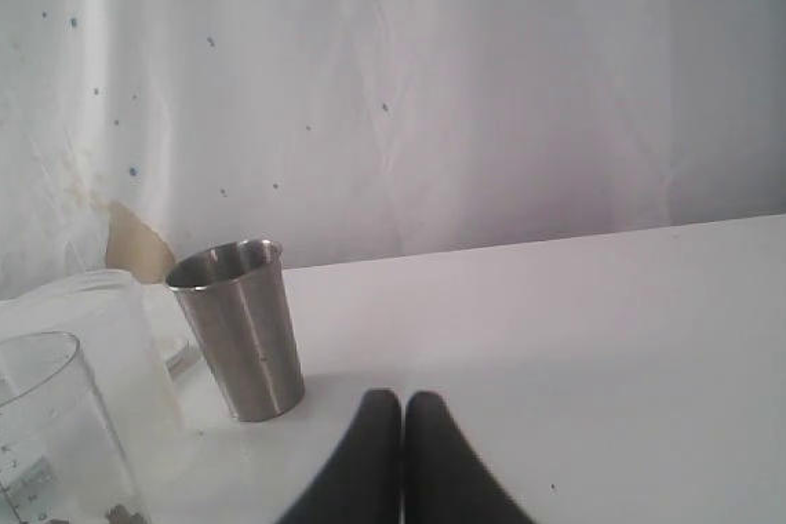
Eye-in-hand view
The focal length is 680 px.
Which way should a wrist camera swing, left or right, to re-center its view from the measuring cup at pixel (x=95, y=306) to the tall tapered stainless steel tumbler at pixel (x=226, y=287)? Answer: right
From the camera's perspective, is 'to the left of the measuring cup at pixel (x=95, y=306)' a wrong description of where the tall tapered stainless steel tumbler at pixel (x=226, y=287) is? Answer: yes
